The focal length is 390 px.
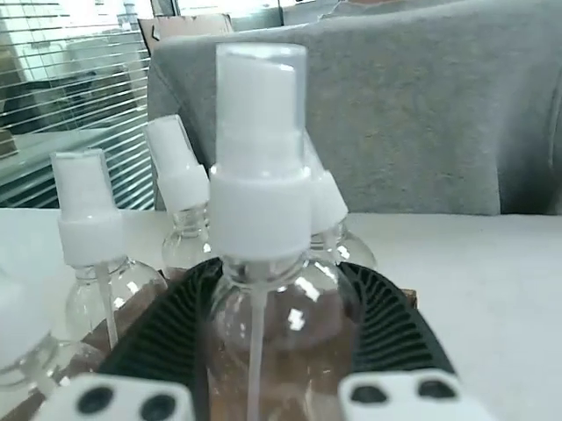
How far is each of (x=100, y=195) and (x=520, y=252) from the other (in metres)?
0.31

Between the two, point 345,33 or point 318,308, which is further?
point 345,33

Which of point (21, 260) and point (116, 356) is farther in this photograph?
point (21, 260)

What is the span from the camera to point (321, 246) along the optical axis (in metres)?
0.15

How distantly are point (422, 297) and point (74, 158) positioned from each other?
23.3 cm

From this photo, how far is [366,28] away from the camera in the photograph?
29.8 cm

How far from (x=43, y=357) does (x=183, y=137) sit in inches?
3.91

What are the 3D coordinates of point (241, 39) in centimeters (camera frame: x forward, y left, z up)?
(35.0, 4.3, 15.2)

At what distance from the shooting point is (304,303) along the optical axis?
0.326ft

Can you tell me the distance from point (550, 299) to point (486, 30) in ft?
0.61

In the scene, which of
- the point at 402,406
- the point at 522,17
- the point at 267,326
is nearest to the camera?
the point at 402,406

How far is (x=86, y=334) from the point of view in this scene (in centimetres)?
14.8

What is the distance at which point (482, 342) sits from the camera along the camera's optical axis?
0.24 metres

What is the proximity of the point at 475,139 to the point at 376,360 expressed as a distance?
0.27 metres

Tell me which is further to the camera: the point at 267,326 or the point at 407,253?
the point at 407,253

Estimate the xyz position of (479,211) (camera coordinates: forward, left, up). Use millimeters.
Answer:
(352, -167, -1)

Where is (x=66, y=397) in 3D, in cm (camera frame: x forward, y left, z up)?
(7.1, 4.0, -3.3)

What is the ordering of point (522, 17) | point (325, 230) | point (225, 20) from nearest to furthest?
1. point (325, 230)
2. point (522, 17)
3. point (225, 20)

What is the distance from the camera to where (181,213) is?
0.17m

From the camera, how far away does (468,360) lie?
0.736ft

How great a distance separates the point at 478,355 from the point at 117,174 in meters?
0.98

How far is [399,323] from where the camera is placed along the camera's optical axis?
96 millimetres

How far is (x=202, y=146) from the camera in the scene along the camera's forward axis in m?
0.44
